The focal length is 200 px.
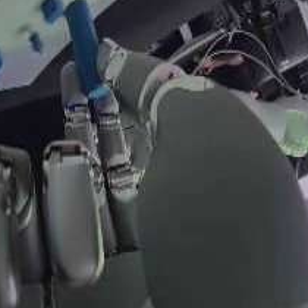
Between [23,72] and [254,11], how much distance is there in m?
0.676

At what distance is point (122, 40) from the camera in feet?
1.494

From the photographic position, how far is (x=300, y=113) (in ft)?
1.322

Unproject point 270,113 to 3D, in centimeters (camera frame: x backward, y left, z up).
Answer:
(-41.7, -27.5, 7.2)

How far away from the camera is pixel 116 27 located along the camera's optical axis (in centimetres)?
36.3

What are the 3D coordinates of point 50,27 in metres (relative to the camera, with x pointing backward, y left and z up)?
(-0.220, 0.138, 0.133)

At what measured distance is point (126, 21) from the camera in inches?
14.31

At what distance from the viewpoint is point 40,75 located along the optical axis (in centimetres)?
34.3

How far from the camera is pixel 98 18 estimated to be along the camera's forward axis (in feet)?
0.948

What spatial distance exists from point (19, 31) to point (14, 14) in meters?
0.035

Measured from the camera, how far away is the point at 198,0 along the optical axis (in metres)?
0.464

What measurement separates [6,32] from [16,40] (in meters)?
0.027

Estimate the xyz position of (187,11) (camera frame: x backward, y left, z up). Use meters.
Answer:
(-0.502, -0.095, 0.325)

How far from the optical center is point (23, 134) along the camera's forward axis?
15.89 inches

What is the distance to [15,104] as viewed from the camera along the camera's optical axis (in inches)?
15.09
